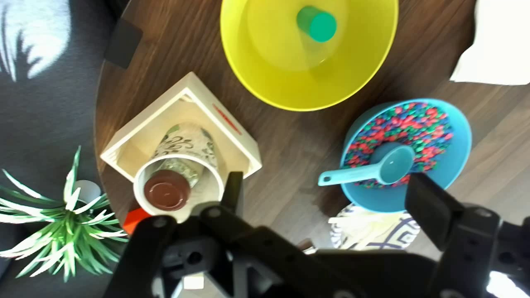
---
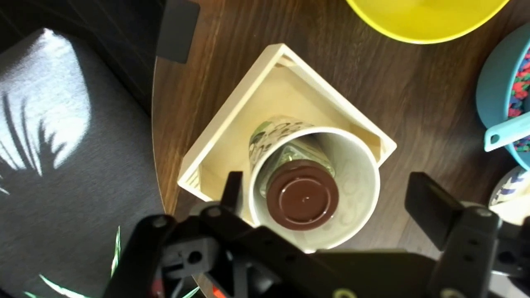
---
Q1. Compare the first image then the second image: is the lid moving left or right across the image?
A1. right

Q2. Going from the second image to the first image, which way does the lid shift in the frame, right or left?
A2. left

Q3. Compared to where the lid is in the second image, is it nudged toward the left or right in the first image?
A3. left

